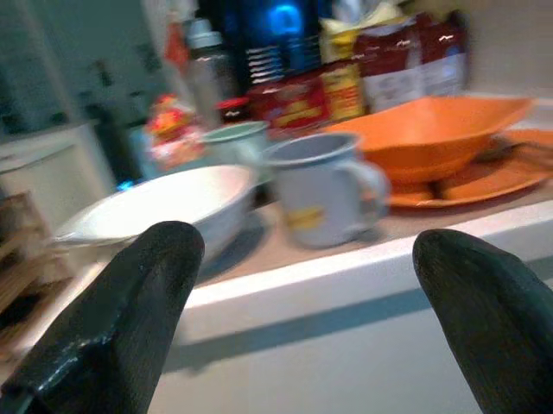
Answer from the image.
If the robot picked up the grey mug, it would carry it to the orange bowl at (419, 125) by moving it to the right in the frame.
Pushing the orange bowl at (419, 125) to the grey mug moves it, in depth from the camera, closer
